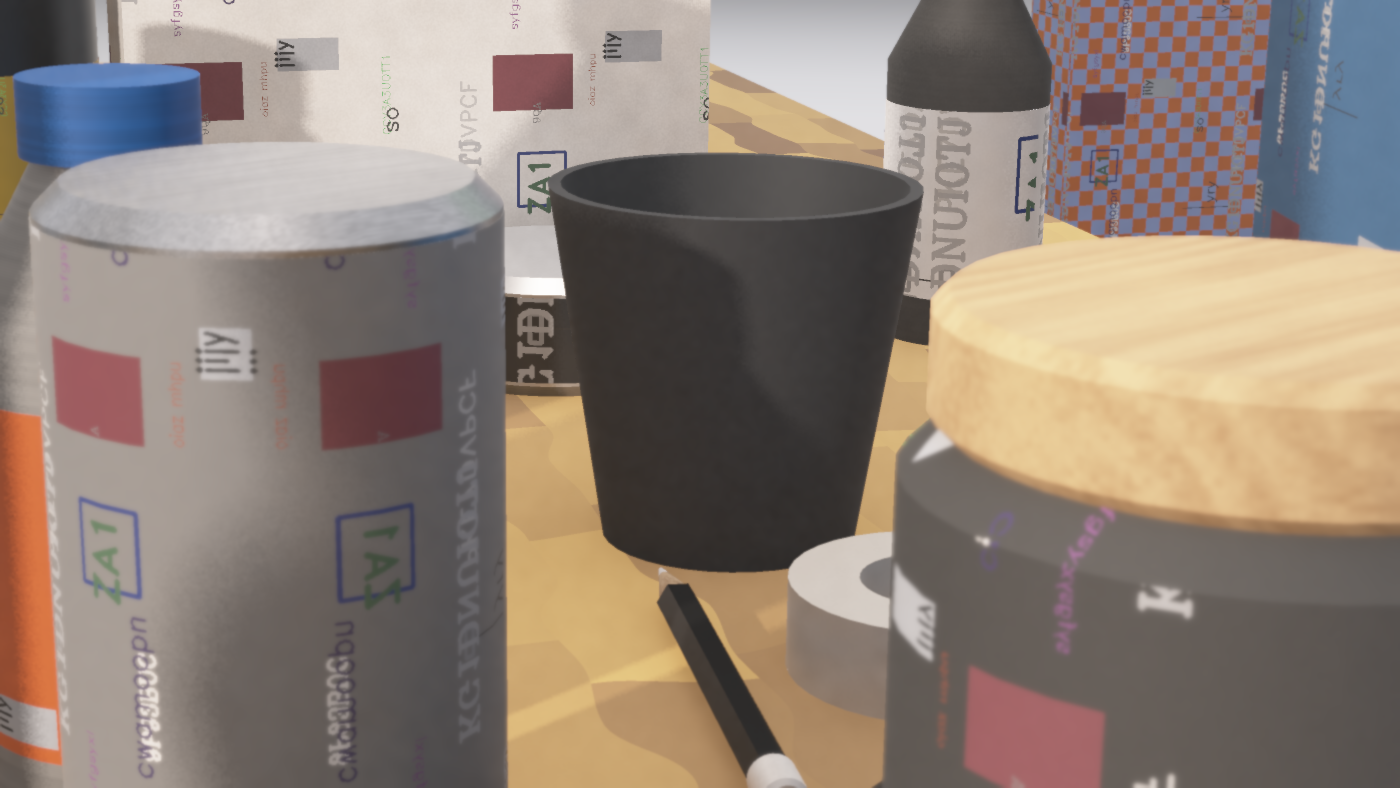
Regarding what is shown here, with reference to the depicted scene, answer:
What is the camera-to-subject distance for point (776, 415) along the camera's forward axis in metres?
0.517

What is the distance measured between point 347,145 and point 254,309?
0.198ft

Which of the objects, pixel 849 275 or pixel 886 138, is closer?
pixel 849 275

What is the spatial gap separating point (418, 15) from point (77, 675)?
0.421 metres

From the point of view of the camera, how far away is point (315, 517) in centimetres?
31.0

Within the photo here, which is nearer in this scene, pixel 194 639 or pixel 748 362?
pixel 194 639

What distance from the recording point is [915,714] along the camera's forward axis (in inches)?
9.79

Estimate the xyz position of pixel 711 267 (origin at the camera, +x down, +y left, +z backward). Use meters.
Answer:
(-0.027, -0.002, -0.501)

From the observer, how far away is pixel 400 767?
1.068ft

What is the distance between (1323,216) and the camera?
0.386 meters

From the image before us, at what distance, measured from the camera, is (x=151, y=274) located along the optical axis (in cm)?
30.1

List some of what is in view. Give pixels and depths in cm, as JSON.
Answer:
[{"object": "pencil", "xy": [725, 689], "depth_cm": 44.3}]

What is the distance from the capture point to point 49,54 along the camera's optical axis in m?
0.498

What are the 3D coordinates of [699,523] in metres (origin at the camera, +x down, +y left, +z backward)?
(0.029, 0.000, -0.527)

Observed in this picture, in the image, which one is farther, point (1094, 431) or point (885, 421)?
point (885, 421)

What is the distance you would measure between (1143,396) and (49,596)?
223 millimetres

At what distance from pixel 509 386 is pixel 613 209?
17.3 cm

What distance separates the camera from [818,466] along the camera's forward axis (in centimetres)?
52.7
